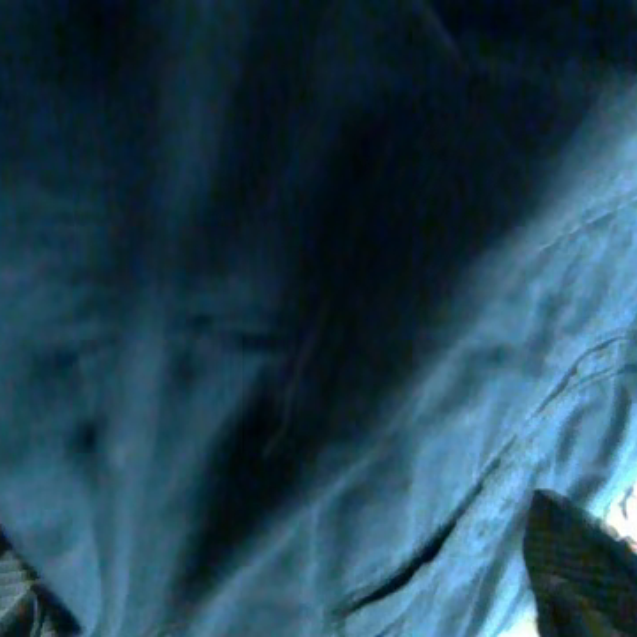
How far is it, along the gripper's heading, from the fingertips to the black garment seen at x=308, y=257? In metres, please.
0.027
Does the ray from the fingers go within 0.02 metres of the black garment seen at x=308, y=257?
nope
